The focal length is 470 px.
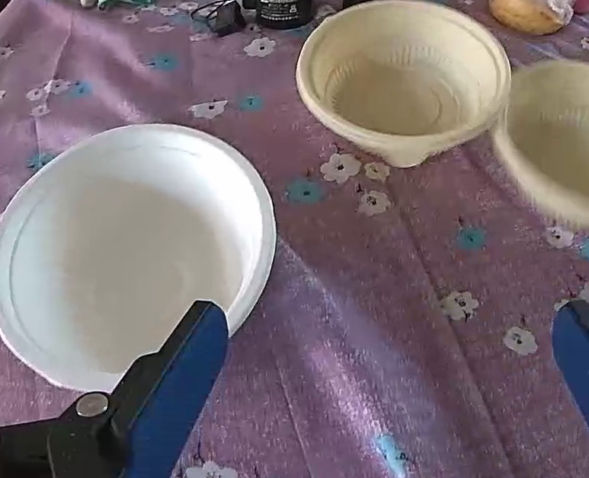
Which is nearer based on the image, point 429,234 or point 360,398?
point 360,398

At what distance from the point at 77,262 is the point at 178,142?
0.311 ft

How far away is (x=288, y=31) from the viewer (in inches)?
16.13

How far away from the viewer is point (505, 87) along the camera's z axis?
27.9 cm

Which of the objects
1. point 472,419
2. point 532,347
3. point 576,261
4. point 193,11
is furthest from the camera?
point 193,11

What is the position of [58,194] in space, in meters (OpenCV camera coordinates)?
(-0.137, -0.021, 0.245)

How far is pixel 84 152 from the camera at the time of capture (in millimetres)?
250

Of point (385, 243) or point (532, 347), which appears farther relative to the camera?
point (385, 243)

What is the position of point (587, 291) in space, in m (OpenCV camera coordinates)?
(0.175, 0.037, 0.245)

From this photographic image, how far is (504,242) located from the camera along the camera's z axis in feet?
0.884

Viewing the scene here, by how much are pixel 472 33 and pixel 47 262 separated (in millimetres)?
328

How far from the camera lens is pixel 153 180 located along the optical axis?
267 mm

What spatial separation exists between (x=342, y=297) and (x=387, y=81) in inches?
7.33

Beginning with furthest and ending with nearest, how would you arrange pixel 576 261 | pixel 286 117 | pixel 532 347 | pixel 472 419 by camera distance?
pixel 286 117 → pixel 576 261 → pixel 532 347 → pixel 472 419

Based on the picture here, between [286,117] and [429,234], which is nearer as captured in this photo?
[429,234]

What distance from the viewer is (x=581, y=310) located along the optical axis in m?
0.096

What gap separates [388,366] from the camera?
0.226m

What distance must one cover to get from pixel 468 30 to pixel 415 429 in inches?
11.05

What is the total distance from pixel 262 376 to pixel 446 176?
177 mm

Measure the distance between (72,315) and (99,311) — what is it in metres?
0.017

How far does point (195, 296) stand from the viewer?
0.253 metres

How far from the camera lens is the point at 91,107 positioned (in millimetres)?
349

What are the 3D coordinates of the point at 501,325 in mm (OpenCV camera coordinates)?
(112, 51, 238)
